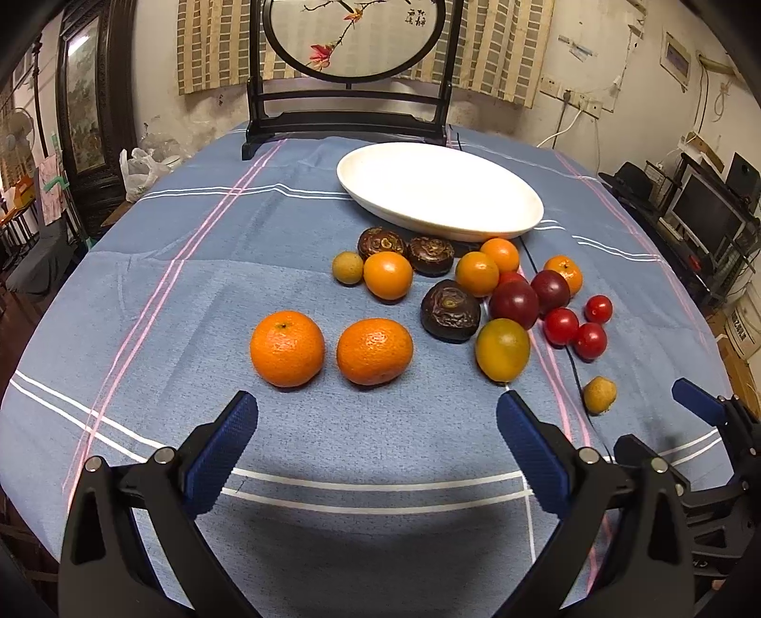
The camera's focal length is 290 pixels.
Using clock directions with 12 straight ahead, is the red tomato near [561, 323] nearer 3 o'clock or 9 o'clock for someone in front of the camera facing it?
9 o'clock
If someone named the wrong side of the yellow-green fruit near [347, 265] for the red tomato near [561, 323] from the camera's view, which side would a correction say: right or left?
right
